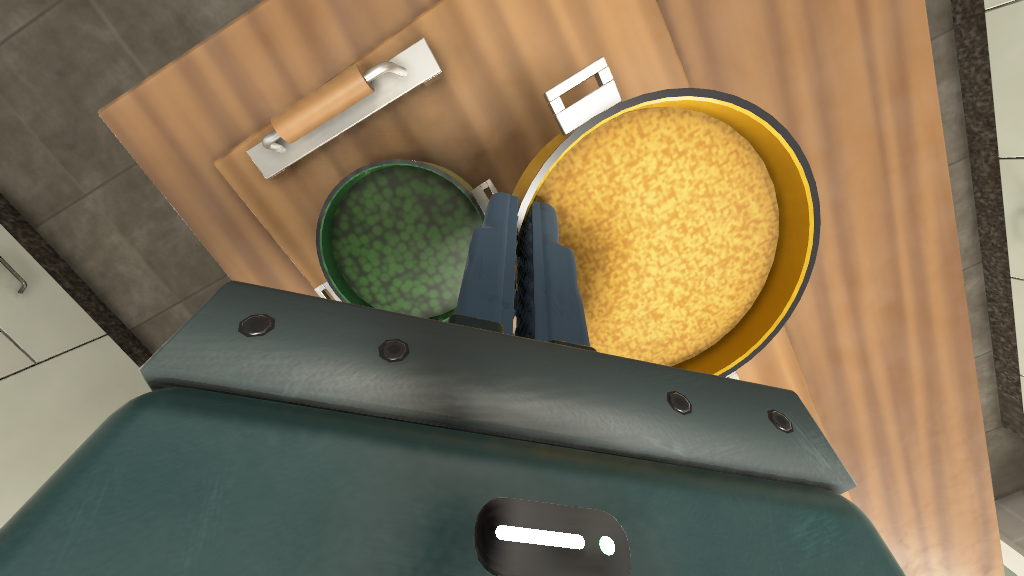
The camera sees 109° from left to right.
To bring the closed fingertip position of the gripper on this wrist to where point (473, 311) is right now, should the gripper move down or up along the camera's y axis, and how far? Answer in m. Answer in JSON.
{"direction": "down", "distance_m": 0.033}

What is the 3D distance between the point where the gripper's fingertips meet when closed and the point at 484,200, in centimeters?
12.8

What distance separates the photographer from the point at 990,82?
3.424 feet

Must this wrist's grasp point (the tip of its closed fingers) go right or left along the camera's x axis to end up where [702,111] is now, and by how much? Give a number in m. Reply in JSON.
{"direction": "right", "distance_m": 0.073}

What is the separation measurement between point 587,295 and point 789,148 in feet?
0.310

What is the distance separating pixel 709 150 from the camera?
153mm

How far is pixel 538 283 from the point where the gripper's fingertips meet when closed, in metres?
0.053

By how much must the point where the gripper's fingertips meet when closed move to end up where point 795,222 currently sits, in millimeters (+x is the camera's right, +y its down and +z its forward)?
(118, 0, 7)

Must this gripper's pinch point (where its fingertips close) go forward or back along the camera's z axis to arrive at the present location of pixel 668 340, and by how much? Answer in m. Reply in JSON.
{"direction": "forward", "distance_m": 0.030}

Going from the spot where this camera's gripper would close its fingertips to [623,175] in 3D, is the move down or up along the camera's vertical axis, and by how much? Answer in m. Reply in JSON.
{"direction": "up", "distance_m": 0.019}

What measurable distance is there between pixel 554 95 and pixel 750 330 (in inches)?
5.38

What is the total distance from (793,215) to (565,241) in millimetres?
97

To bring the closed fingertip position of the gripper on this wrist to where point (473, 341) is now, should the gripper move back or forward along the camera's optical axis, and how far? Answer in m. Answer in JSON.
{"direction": "back", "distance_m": 0.085}

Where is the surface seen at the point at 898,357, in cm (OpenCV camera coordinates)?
(40.4, 7.3, 38.8)

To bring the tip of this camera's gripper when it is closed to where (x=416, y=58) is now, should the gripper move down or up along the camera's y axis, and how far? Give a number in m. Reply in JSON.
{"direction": "up", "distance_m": 0.138}

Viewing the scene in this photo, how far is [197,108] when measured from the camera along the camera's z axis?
295mm

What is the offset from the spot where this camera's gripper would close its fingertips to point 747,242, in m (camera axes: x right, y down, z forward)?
(0.104, 0.007, 0.017)

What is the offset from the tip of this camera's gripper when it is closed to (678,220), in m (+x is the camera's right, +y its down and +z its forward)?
(0.070, -0.002, 0.011)

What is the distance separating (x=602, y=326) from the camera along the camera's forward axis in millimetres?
175

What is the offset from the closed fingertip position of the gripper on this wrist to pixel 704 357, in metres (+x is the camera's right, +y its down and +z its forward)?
(0.091, 0.062, 0.031)
